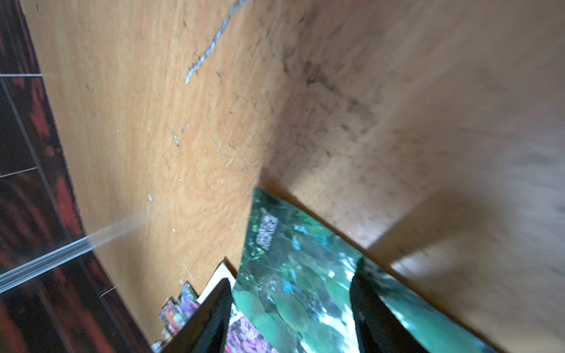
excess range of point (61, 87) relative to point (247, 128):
18 cm.
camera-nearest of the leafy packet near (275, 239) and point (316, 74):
Point (316, 74).
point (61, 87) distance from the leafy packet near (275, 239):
39 cm.
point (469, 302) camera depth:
7 cm.
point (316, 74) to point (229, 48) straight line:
5 cm.
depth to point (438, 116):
6 cm.
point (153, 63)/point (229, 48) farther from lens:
Point (153, 63).
